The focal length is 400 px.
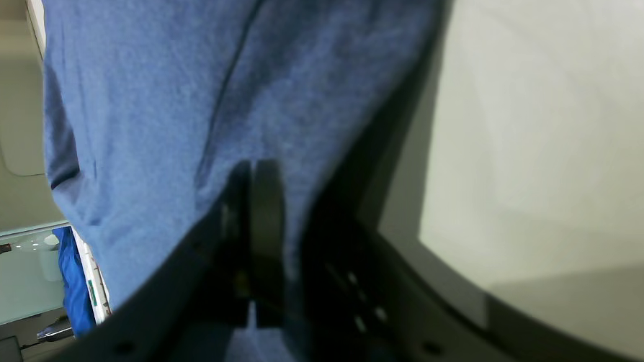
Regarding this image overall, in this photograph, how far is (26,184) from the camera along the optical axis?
68.2 centimetres

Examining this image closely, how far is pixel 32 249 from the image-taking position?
1278mm

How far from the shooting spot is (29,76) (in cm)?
75.3

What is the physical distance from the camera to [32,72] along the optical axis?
2.492 feet

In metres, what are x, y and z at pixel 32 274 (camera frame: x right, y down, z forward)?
(-0.981, 0.316, 1.267)

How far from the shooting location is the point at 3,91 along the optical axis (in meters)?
0.718

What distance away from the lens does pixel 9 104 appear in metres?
0.715

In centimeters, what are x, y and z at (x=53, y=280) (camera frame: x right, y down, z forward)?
(-93.6, 34.6, 130.9)

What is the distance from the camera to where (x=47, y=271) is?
4.260 feet

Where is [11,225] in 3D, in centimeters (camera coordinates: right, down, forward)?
(-53.3, 7.6, 64.5)

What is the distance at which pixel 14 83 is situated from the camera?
0.734 m

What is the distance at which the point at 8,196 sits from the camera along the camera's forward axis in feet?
2.164
